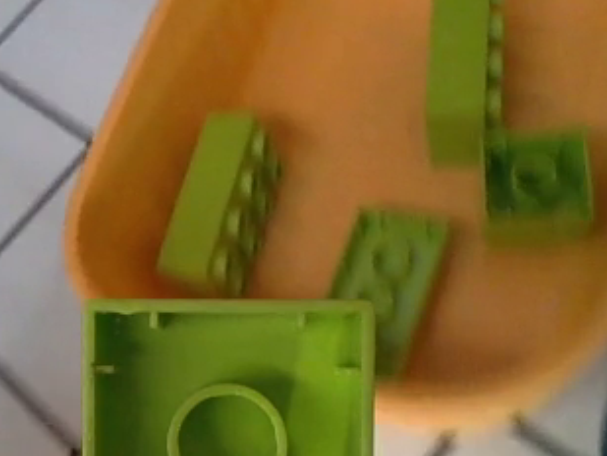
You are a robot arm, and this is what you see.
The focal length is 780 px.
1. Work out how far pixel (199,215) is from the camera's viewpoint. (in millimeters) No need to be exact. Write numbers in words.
two hundred sixty-six millimetres
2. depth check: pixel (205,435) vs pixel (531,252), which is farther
pixel (531,252)
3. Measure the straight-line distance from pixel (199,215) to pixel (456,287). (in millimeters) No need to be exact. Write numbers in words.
eighty-nine millimetres
